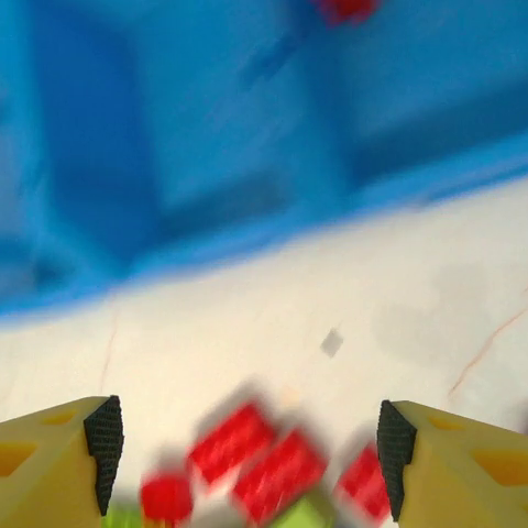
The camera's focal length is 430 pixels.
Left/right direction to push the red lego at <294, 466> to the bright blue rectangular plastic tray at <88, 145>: left.
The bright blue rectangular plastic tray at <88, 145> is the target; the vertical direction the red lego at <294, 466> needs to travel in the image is up.
